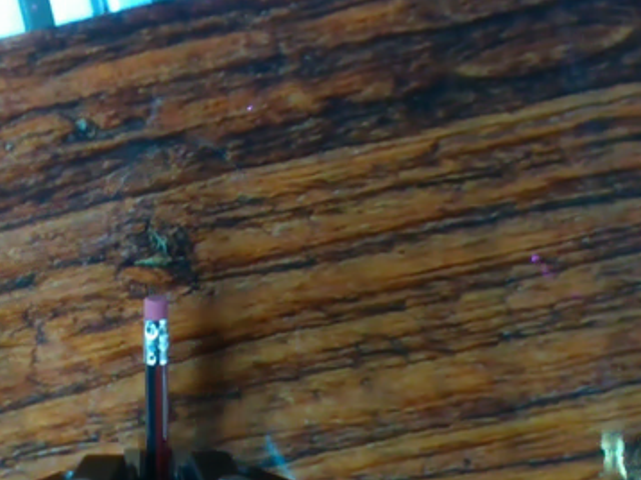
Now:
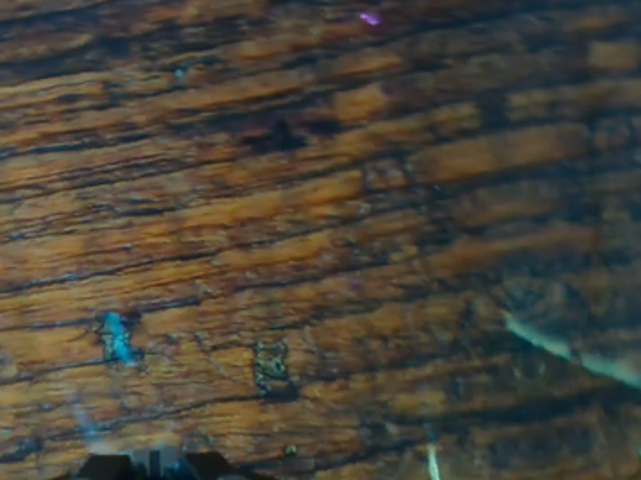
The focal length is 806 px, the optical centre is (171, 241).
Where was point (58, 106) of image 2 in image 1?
[578, 138]
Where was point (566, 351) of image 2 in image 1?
out of view
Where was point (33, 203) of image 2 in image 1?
[535, 284]
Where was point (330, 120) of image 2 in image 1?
out of view
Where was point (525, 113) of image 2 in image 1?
out of view
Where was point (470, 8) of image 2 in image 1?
out of view
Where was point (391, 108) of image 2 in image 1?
out of view
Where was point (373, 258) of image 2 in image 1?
out of view
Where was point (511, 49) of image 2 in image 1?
out of view
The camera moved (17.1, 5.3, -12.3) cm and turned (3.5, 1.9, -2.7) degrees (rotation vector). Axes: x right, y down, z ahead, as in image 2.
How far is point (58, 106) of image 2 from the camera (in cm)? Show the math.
In image 1: (578, 138)
Lens distortion: small
With the camera's turn undone = (578, 138) rotated by (-3.5, -1.9, 2.7) degrees = (546, 207)
Shift in x = 546 − 58 = 488 px
Pixels from centre = 546 − 171 = 375 px
Depth = (focal length × move right − pixels from centre × move ahead) / shift = (806 × 17.1 − 375 × (-12.3)) / 488 = (13782.6 − (-4612.5)) / 488 = 18395.1 / 488 = 37.7 cm
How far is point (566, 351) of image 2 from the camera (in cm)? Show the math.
In image 1: out of view, so can't triangulate
Depth by eye ≈ 39.5 cm
